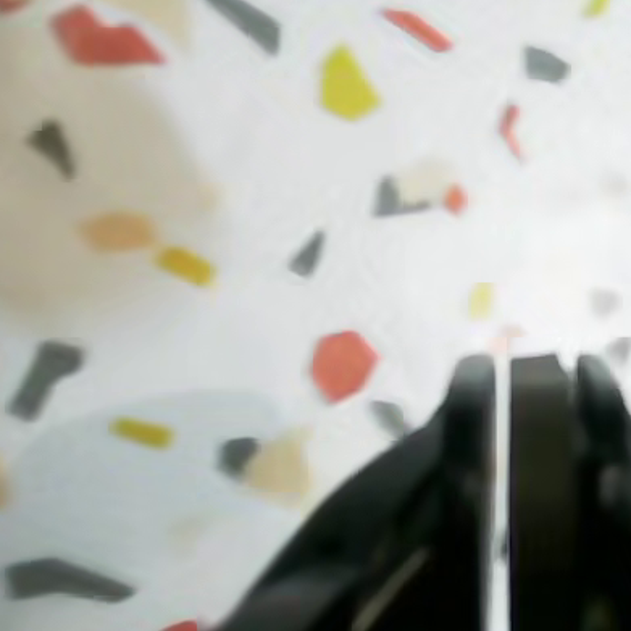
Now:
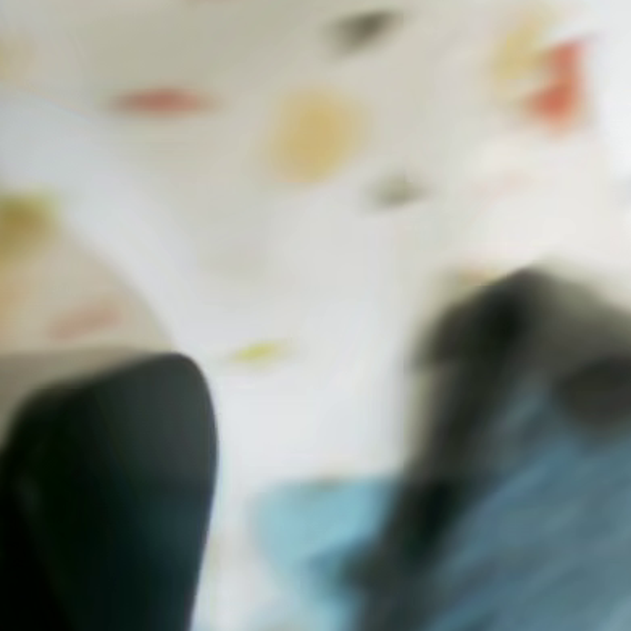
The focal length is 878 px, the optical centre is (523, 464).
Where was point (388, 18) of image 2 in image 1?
out of view
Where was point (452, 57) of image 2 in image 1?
out of view
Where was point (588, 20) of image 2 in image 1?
out of view
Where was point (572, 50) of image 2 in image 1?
out of view
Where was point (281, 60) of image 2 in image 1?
out of view
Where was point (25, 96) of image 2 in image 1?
out of view
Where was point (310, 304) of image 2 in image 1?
out of view
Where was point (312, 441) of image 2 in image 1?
out of view
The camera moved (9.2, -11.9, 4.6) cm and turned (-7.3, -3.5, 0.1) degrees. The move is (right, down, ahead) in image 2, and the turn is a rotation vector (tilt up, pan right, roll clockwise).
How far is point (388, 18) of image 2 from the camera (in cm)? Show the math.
Same point in image 1: out of view, so can't triangulate
Estimated depth ≈ 12.4 cm
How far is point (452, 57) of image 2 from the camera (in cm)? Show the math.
Same point in image 1: out of view, so can't triangulate
Estimated depth ≈ 12.7 cm
